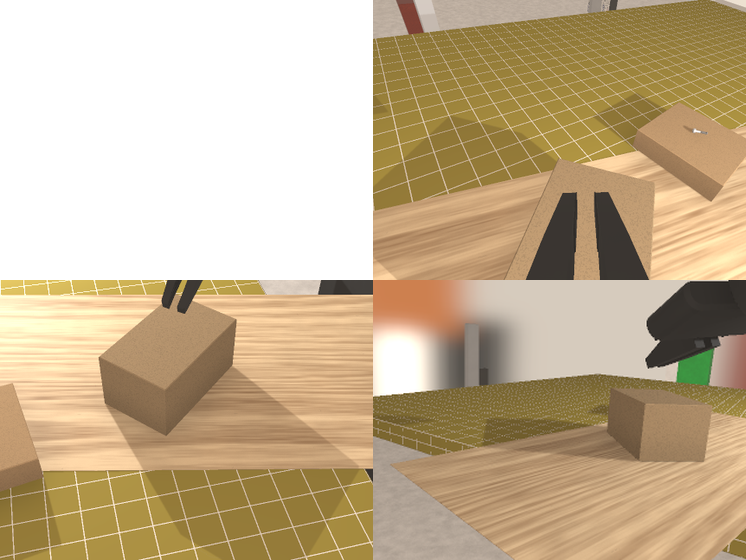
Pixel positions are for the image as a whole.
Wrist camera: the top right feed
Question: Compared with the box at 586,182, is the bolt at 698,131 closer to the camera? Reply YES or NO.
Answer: NO.

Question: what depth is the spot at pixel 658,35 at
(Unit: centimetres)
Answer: Roughly 60.6 centimetres.

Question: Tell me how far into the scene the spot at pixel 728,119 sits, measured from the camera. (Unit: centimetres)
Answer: Roughly 36.7 centimetres.

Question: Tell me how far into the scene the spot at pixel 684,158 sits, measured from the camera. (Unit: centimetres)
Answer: Roughly 26.4 centimetres.

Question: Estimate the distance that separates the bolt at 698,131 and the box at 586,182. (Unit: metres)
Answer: Roughly 0.183 metres.

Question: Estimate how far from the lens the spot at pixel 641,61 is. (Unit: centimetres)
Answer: Roughly 49.6 centimetres.

